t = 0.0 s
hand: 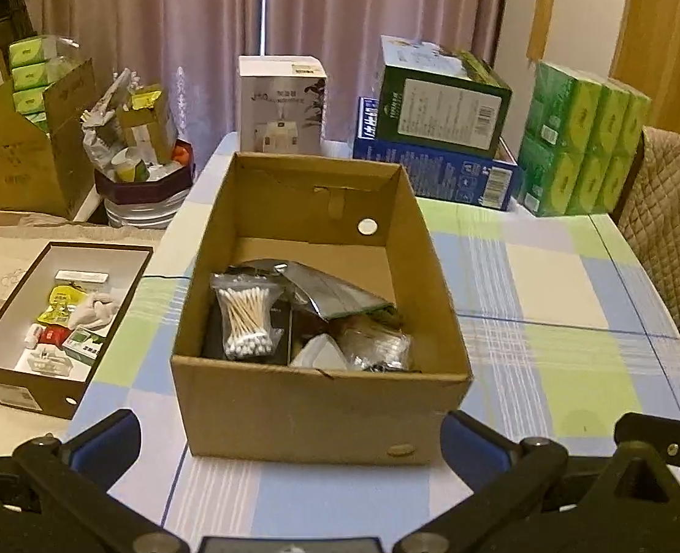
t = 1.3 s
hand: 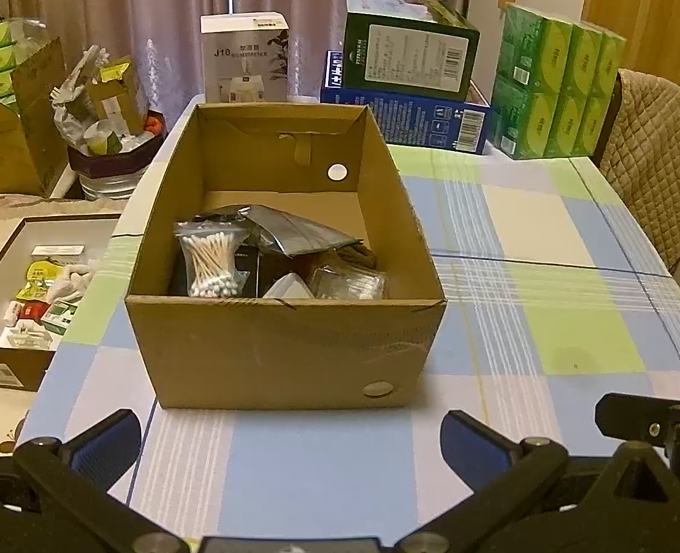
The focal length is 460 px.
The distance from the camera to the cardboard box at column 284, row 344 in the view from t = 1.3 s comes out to 30.5 centimetres.
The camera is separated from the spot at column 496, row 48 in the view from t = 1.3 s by 117.1 centimetres.
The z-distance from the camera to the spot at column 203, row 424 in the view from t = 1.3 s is 34.8 centimetres.
